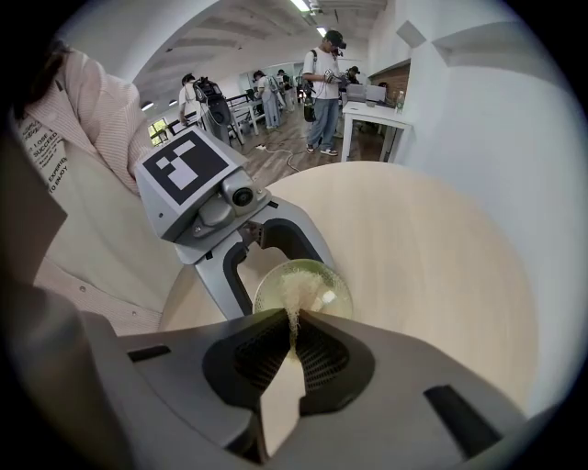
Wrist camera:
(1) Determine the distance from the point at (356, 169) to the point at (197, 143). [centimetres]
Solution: 38.1cm
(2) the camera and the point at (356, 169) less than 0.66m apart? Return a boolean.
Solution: true
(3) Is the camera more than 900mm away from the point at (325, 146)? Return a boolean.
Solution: true
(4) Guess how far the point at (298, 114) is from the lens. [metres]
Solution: 3.732m.
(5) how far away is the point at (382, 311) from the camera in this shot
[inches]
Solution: It's about 6.6in away.
